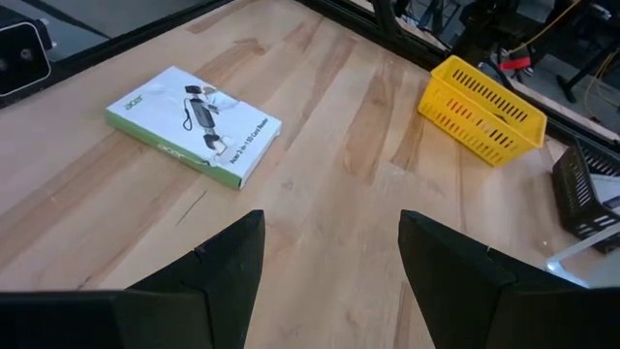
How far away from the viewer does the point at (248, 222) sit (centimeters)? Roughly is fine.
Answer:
About 9 cm.
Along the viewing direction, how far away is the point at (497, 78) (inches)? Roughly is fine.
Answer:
About 21 in.
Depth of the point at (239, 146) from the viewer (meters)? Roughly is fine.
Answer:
About 0.25 m.
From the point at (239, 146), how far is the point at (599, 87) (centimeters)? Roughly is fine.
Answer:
About 508 cm.
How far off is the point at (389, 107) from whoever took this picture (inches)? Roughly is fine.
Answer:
About 16 in.
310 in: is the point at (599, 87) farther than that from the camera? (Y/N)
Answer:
N.
